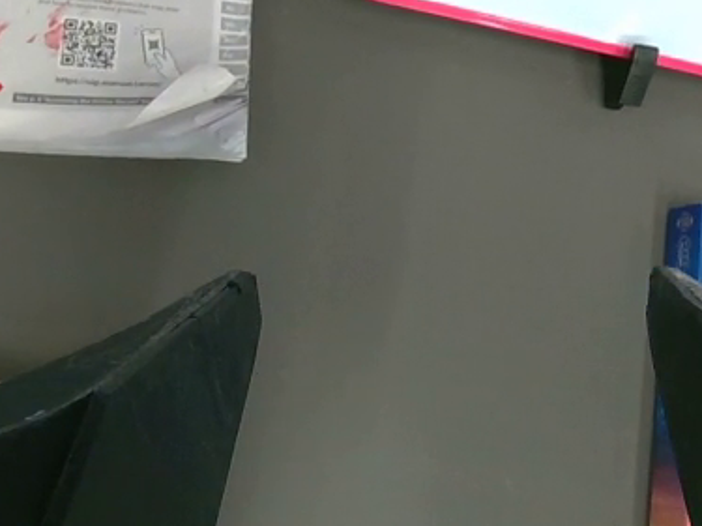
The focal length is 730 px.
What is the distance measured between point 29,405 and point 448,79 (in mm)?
294

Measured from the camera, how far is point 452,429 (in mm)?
334

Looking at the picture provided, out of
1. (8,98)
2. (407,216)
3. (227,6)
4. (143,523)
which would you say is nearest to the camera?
(143,523)

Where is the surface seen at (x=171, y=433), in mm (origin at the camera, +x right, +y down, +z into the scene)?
(-25, 24, 111)

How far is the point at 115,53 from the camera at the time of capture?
0.30 metres

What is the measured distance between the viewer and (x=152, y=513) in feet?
0.35

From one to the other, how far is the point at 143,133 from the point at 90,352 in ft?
0.66

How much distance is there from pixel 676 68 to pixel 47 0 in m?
0.29

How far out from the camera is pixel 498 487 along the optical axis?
1.104 feet

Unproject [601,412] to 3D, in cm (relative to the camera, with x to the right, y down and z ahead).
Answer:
(12.2, 7.3, 35.2)

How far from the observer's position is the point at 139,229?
0.31m

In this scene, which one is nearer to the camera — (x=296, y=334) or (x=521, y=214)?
(x=296, y=334)

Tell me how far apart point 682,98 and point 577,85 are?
6.7 centimetres

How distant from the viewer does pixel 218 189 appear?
0.32 m

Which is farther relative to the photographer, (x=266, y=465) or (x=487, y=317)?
(x=487, y=317)

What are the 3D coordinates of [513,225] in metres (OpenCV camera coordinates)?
(0.079, -0.018, 0.350)

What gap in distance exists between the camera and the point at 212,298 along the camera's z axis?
0.13 m

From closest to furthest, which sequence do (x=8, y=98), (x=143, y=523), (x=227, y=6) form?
(x=143, y=523), (x=8, y=98), (x=227, y=6)

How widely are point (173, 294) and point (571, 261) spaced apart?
0.614ft

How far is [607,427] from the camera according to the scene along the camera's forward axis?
1.152 feet

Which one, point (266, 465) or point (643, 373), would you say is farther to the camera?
point (643, 373)

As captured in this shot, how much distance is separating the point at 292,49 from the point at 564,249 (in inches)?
6.40

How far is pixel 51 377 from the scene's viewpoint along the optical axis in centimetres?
9.9
